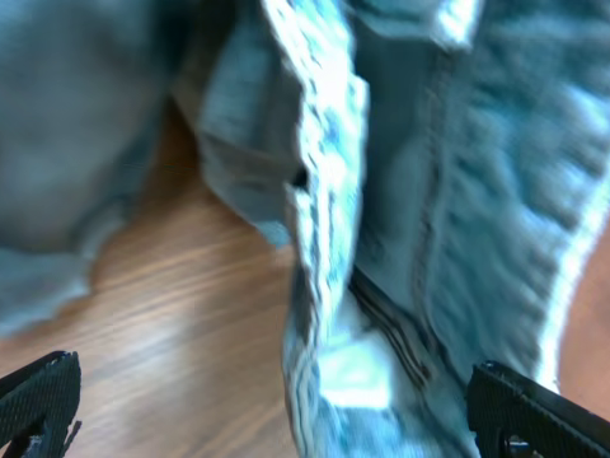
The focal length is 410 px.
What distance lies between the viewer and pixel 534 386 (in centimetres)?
8.0

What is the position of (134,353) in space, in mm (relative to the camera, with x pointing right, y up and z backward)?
(-153, -111, -358)

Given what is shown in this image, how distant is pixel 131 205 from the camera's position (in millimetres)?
403

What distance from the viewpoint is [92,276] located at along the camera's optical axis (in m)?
0.369

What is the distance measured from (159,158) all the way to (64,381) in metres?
0.373

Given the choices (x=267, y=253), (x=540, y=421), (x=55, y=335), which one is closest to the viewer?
(x=540, y=421)

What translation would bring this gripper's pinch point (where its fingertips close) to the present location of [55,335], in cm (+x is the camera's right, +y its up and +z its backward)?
(-21.1, -5.9, -24.9)

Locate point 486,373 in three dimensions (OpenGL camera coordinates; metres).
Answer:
(0.039, -0.031, -0.091)

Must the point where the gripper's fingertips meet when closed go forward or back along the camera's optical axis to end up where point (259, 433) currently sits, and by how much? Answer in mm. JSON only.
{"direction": "forward", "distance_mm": 270}

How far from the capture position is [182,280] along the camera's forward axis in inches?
15.43

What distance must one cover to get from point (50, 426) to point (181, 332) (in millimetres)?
305

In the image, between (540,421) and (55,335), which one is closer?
(540,421)

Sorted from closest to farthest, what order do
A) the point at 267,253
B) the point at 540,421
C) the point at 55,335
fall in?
1. the point at 540,421
2. the point at 55,335
3. the point at 267,253

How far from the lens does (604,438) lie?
0.208ft

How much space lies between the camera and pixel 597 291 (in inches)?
21.07

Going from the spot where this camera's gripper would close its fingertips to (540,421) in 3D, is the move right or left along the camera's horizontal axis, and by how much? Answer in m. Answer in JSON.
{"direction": "right", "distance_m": 0.048}

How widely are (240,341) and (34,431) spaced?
0.317m

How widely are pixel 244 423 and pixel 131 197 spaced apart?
241mm

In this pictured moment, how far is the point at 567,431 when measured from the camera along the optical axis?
6.7cm

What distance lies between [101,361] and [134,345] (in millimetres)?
30

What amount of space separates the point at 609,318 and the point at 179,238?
20.53 inches

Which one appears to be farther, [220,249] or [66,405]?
[220,249]

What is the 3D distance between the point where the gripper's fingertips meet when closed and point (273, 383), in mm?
310

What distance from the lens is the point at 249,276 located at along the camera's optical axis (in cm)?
41.3

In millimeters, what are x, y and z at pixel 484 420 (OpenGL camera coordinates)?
(39, -42, -92)

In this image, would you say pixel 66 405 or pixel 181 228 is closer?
pixel 66 405

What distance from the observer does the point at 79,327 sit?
0.352 meters
